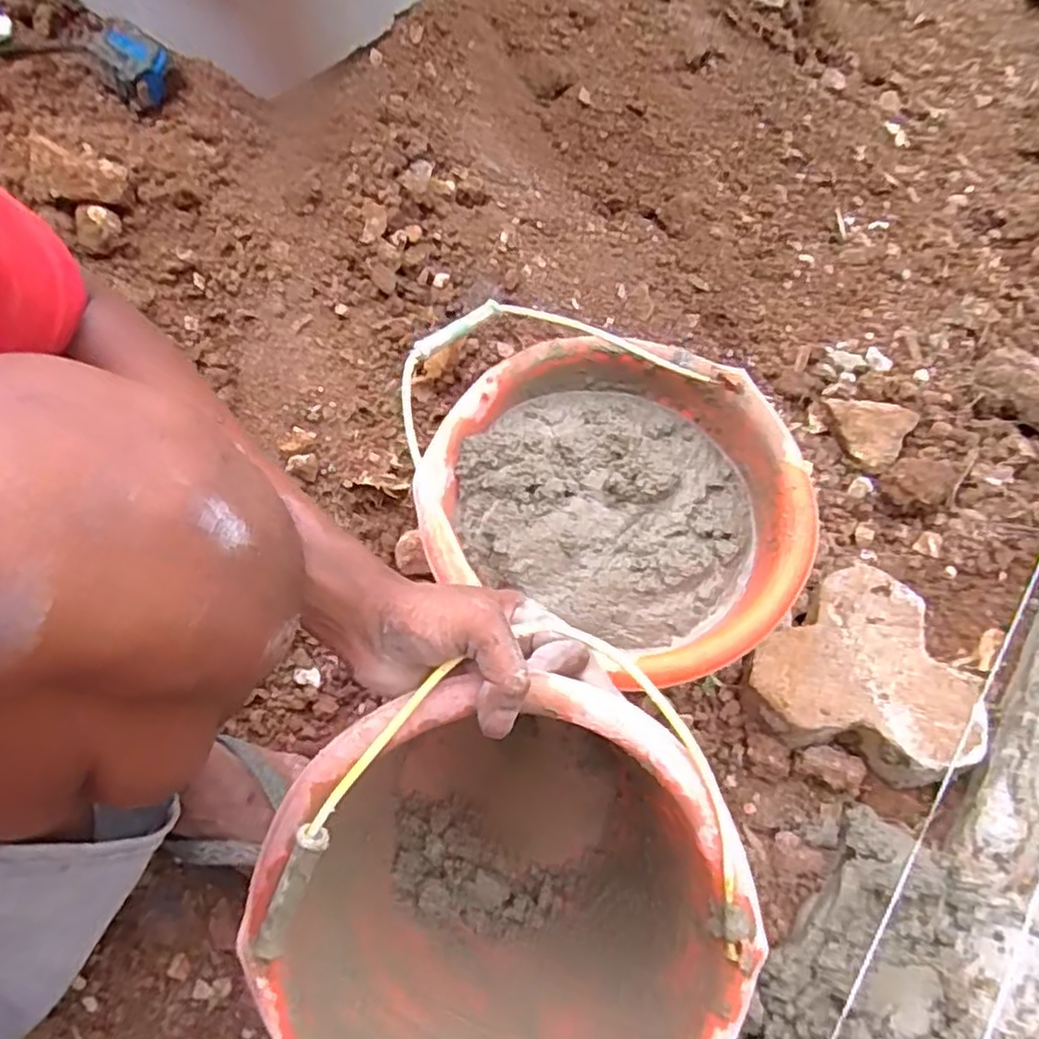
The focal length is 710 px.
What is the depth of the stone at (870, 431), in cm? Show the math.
Endpoints: (827, 420), (919, 420)
Real size ≈ 10.1 cm
Apparent size = 919 - 827 = 92 px
Depth = focal length × real size / apparent size = 710 × 10.1 / 92 = 77.9 cm
